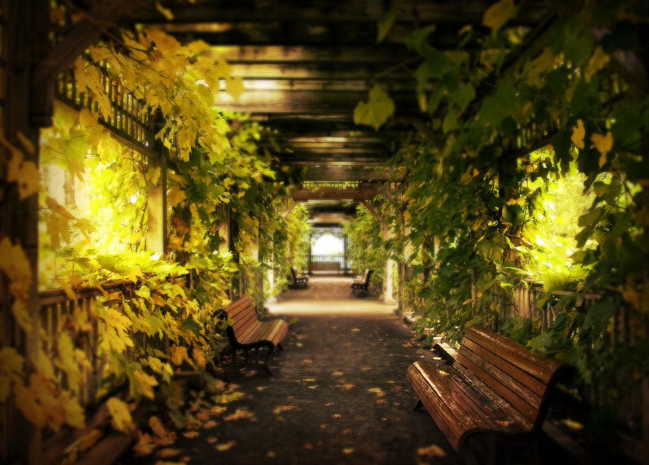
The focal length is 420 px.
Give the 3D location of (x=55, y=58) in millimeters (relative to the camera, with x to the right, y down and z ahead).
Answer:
(-1177, -763, 1855)

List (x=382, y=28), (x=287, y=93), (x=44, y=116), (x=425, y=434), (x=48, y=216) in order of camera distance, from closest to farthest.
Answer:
1. (x=382, y=28)
2. (x=44, y=116)
3. (x=48, y=216)
4. (x=425, y=434)
5. (x=287, y=93)

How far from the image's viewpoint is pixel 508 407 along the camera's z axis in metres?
2.56

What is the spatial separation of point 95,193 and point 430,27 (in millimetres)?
3481

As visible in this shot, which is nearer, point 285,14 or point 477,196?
point 285,14

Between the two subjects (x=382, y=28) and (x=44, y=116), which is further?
(x=44, y=116)

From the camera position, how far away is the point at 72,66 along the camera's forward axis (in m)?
2.52

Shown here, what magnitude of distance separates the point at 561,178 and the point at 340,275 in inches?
806

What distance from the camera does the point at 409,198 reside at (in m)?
5.86

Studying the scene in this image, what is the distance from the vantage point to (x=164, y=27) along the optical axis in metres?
2.69

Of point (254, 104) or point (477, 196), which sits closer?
point (477, 196)

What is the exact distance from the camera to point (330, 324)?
805cm

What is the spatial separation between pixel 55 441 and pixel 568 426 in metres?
3.09

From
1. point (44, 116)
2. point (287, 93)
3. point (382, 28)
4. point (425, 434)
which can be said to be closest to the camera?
point (382, 28)

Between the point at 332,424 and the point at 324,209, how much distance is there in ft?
48.2

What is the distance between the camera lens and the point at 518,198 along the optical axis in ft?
11.9

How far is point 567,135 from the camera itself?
99.0 inches

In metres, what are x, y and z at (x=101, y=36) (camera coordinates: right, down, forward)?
(-1.34, -1.18, 2.54)

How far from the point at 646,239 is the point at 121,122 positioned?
323 cm

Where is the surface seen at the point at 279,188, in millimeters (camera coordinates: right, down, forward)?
(-835, -804, 7789)

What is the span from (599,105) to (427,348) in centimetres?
435

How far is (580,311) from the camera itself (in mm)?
2650

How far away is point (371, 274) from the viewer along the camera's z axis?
13070 mm
